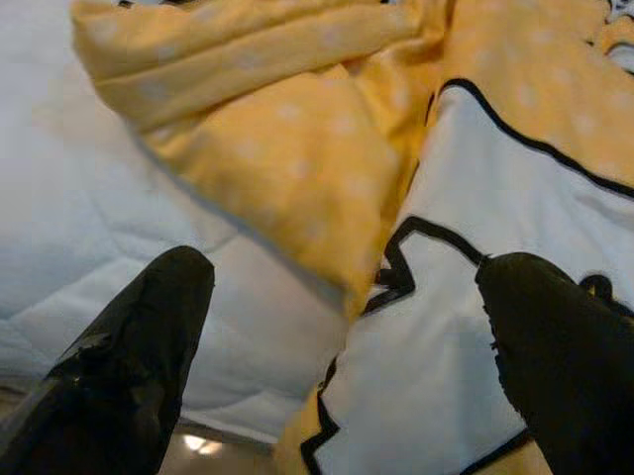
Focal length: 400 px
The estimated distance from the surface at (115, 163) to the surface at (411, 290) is 17 centimeters.
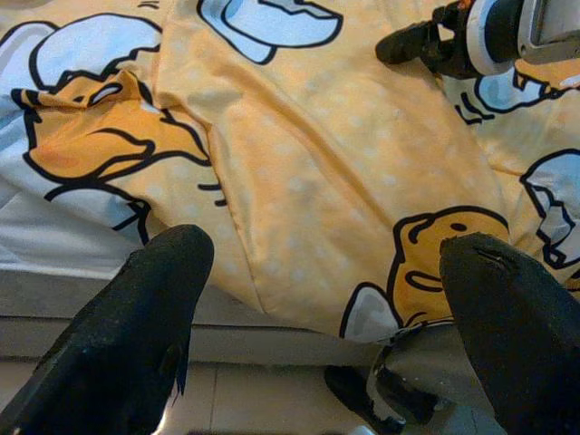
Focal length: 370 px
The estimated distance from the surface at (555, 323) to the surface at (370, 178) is 26 centimeters.
